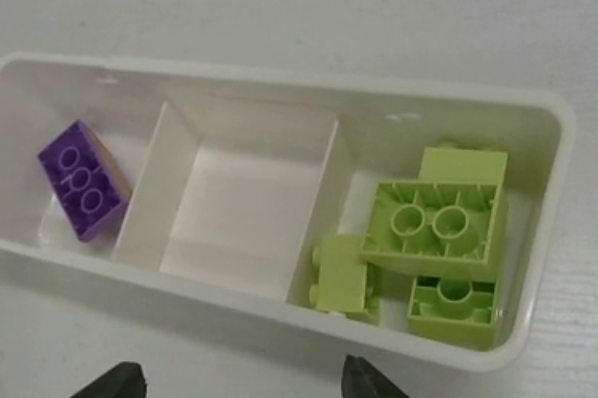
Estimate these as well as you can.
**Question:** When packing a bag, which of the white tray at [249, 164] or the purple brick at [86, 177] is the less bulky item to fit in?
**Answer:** the purple brick

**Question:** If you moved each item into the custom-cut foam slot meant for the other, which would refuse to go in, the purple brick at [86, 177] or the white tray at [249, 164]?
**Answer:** the white tray

